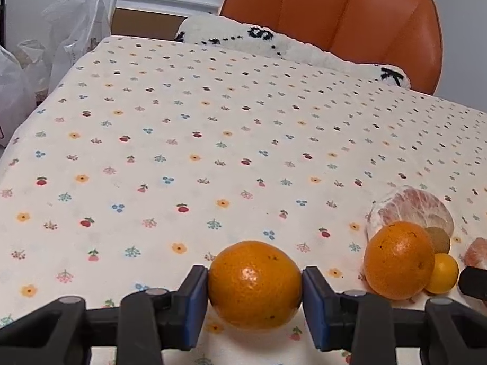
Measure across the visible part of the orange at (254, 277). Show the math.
Real size ≈ 3.4 cm
Endpoints: (254, 240), (254, 328)
Size in the image = 328 − 240 = 88 px
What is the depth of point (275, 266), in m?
0.14
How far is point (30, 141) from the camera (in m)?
0.24
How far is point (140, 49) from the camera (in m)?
0.41
